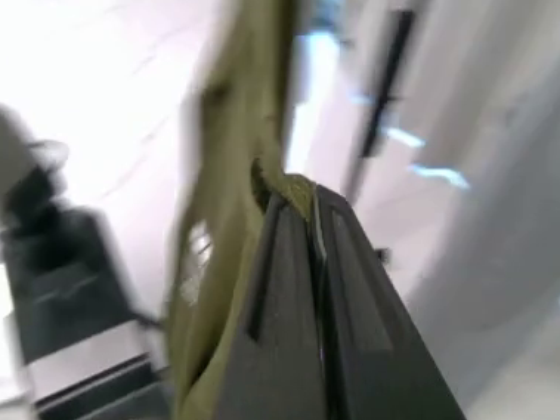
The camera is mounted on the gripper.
Pixel (104, 166) has a depth from the camera of 1.48 metres.
Between pixel (439, 5) and pixel (166, 34), the one that comes first in depth is pixel (439, 5).
The distance of pixel (166, 34) from pixel (439, 5) is about 1.14 metres.
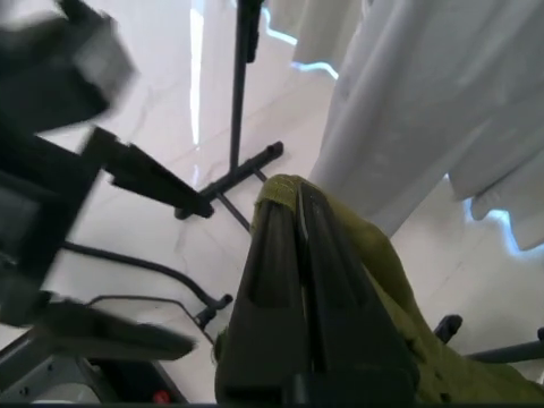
Pixel (169, 135) has a depth from the camera of 1.17 metres.
Between pixel (268, 92) and pixel (183, 236), the one that comes first in depth is pixel (183, 236).
The distance of pixel (303, 128) from pixel (512, 213) is about 0.70 metres.
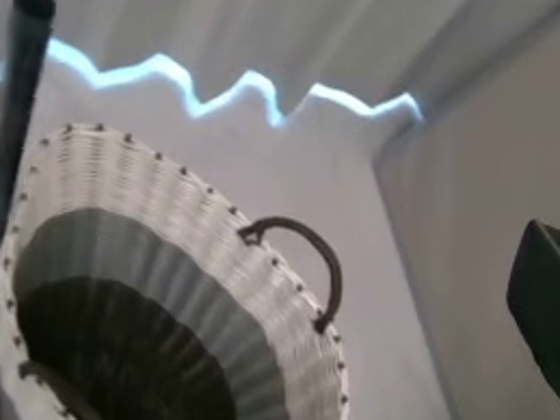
Pixel (368, 42) has a depth from the camera of 1.45 metres.
Between pixel (392, 113) and pixel (461, 399), the one that comes first in depth is pixel (461, 399).
The distance of pixel (355, 14) from pixel (368, 42) is about 0.13 metres.
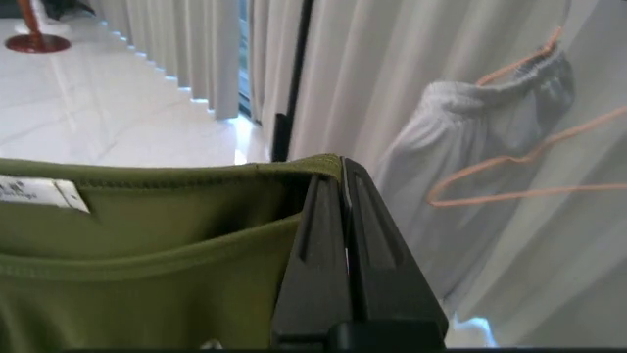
Pixel (535, 291) has a depth from the camera of 1.01 metres.
Between pixel (69, 129) and pixel (620, 110), the one that comes first in depth is pixel (620, 110).
The distance of pixel (332, 63) from pixel (170, 117) is about 1.17 metres.
